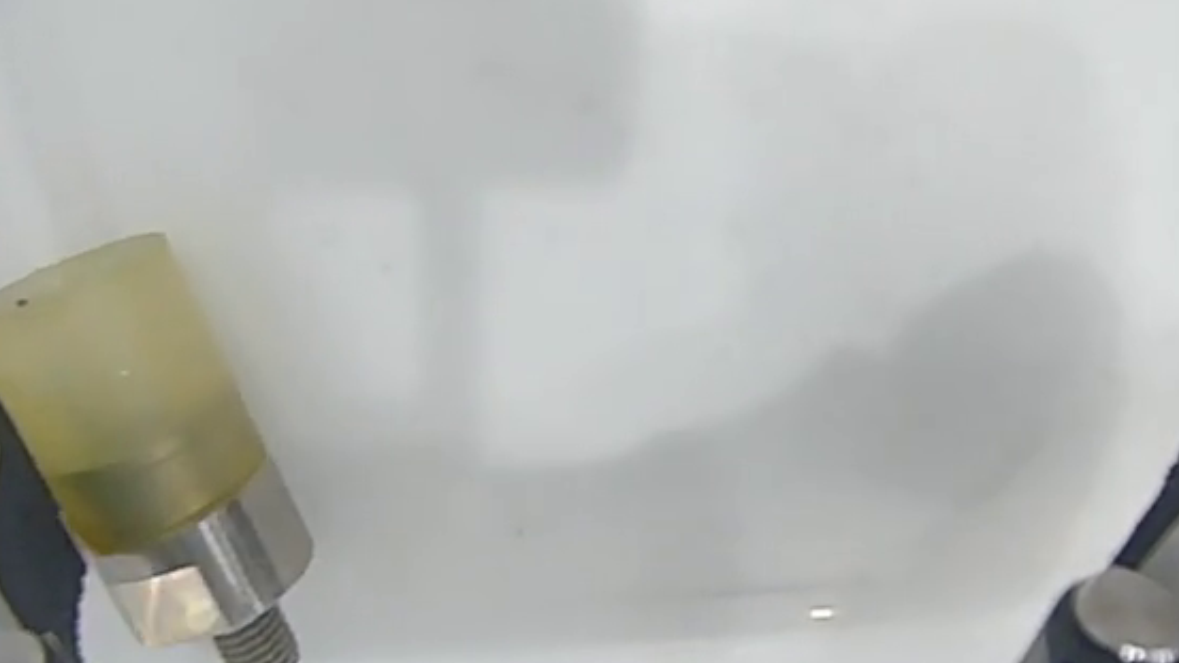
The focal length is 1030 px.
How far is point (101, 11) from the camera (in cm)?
11.9
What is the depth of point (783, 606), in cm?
15.2
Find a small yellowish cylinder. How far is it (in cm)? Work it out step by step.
Pixel: (101, 350)
Endpoints: (26, 443), (219, 347)
Size in the image = sqrt((219 - 26)**2 + (443 - 347)**2) = 216 px
Actual size ~ 2.4 cm
Depth = focal length * actual size / size in the image = 1030 * 2.4 / 216 = 11.4 cm
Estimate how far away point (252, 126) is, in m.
0.124
